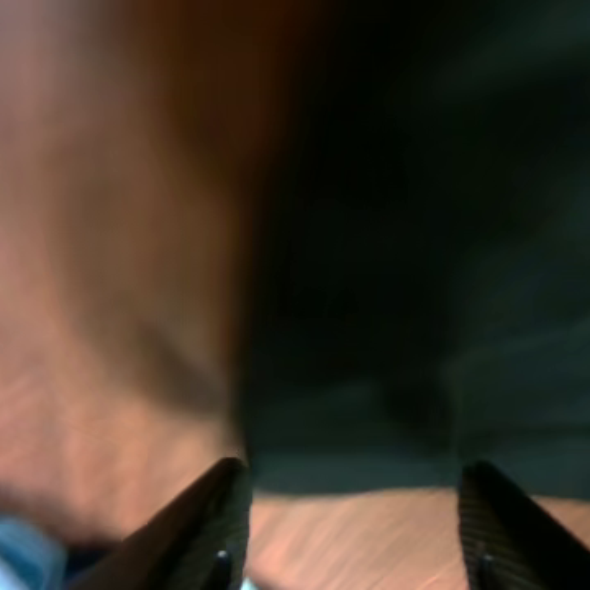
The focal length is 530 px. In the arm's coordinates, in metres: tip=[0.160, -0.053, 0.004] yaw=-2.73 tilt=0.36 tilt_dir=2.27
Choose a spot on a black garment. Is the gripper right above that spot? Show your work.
Black garment: at (571, 284)
Spot straight below the gripper: (344, 413)
Error right in the picture ≈ 0.038 m
Error up in the picture ≈ 0.032 m
Picture right, in the arm's axes = (cos(yaw), sin(yaw)) = (cos(-2.73), sin(-2.73)) = (-0.916, -0.400)
Picture up, in the arm's axes = (-sin(yaw), cos(yaw)) = (0.400, -0.916)
Move = error right × picture right + error up × picture up = 0.038 × (-0.916, -0.400) + 0.032 × (0.400, -0.916) = (-0.022, -0.045) m
Target = tip + move = (0.160, -0.053) + (-0.022, -0.045) = (0.138, -0.098) m
Distance to move = √((-0.022)² + (-0.045)²) = 0.050 m
Lined up (within 0.02 m)? 0.050 ≥ 0.02, so no
